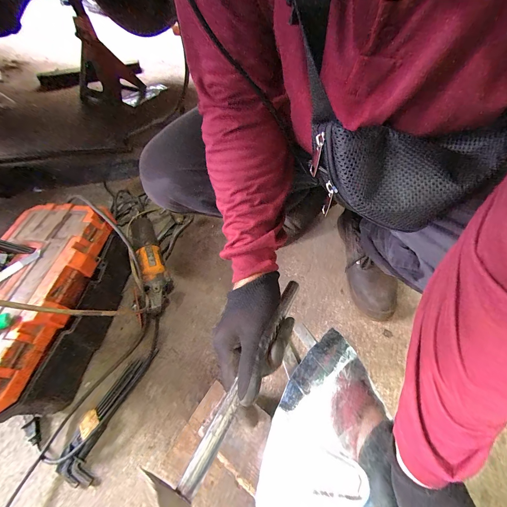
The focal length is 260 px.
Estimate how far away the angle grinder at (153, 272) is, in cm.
65.8
